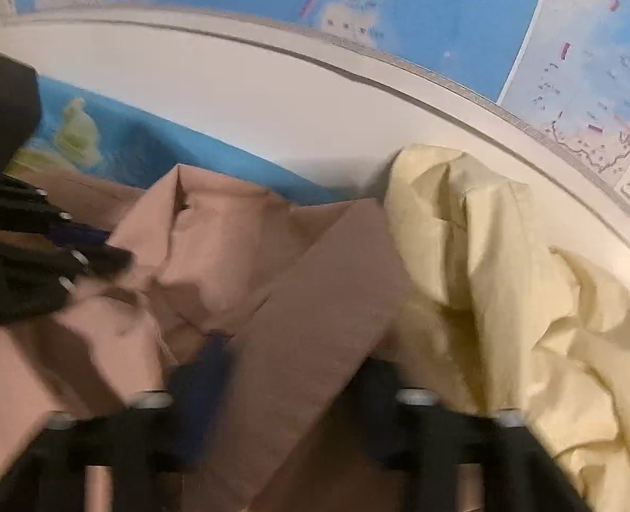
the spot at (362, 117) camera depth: 0.19 meters.
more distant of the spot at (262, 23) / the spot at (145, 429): The spot at (262, 23).
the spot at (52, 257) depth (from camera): 0.13 meters.
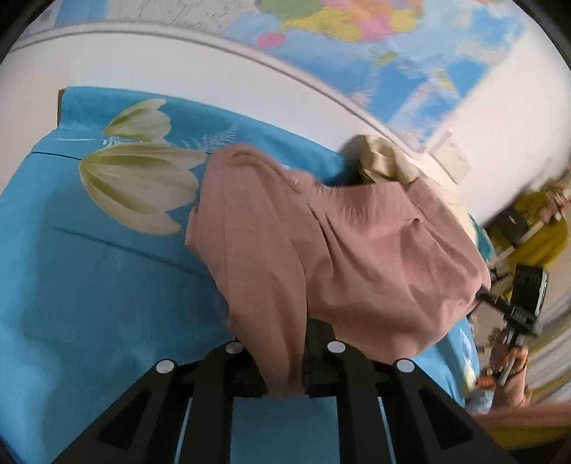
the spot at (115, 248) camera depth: 0.15 meters.
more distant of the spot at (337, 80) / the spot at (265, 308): The spot at (337, 80).
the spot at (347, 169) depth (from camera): 0.44 meters.
